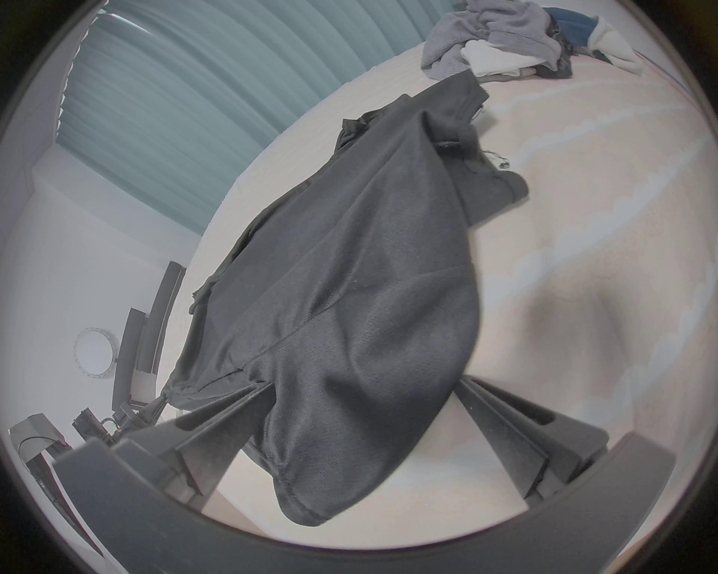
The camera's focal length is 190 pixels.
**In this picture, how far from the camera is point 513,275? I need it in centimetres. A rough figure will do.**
roughly 8 cm

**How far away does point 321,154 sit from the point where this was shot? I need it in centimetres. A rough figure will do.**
roughly 29 cm

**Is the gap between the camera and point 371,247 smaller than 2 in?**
no

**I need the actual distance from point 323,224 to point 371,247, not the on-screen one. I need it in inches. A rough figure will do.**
roughly 3 in

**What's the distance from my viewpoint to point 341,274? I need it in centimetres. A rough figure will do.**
roughly 12 cm

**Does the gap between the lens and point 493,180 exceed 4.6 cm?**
yes

